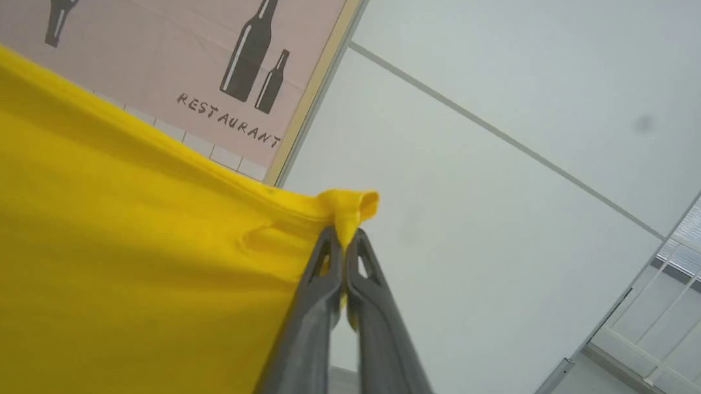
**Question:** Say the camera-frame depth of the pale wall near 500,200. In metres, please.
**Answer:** 0.85 m

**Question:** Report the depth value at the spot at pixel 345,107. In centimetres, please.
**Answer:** 70 cm

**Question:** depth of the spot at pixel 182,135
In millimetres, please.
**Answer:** 517 mm

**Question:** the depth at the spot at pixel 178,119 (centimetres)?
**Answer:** 52 cm

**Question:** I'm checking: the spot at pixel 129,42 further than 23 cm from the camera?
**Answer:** yes

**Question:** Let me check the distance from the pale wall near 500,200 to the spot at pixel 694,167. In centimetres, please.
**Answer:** 60 cm

